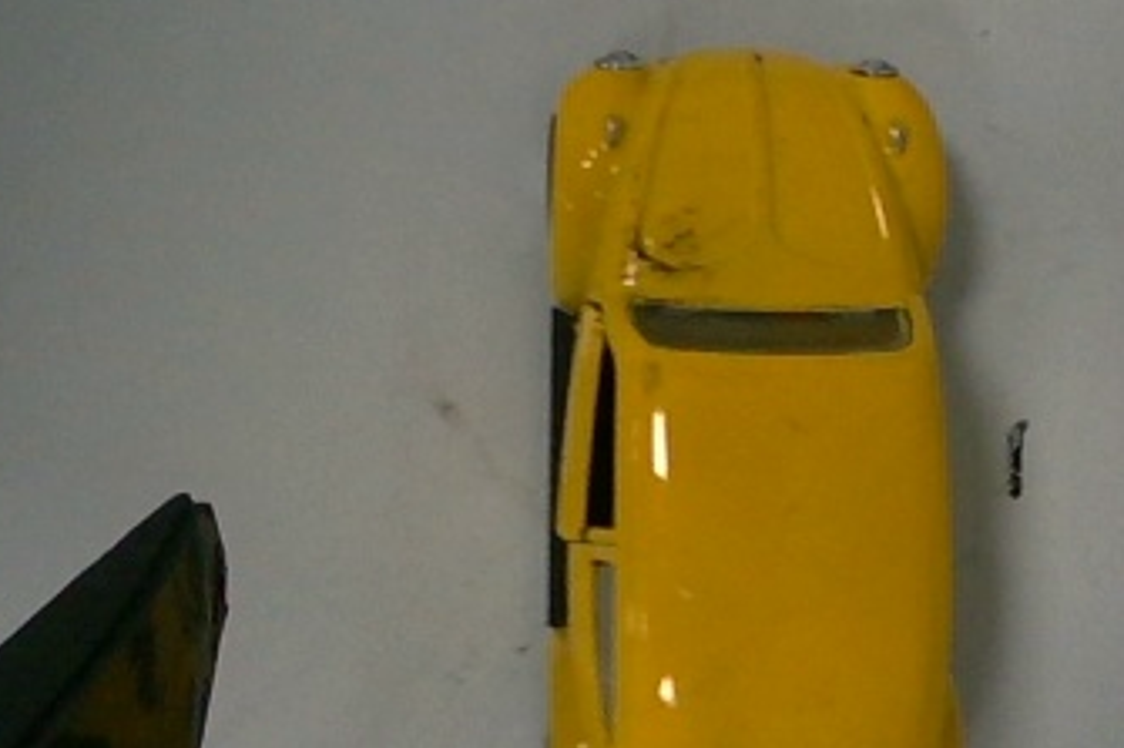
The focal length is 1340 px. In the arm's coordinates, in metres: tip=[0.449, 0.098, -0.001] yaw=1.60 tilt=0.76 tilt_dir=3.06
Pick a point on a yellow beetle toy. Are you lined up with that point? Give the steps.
Yellow beetle toy: at (759, 528)
Where the gripper would land if lowered straight down: (636, 510)
Offset right in the picture ≈ 0.012 m
Offset up in the picture ≈ -0.002 m
Picture right, in the arm's axes = (cos(yaw), sin(yaw)) = (cos(1.60), sin(1.60)) = (-0.029, 1.000)
Picture up, in the arm's axes = (-sin(yaw), cos(yaw)) = (-1.000, -0.029)
Move = offset right * picture right + offset up * picture up = 0.012 * (-0.029, 1.000) + (-0.002) * (-1.000, -0.029) = (0.002, 0.012) m
New position = tip + move = (0.449, 0.098) + (0.002, 0.012) = (0.451, 0.110) m
Distance to move = sqrt(0.002^2 + 0.012^2) = 0.012 m
Lined up (within 0.02 m)? 0.012 < 0.02, so yes
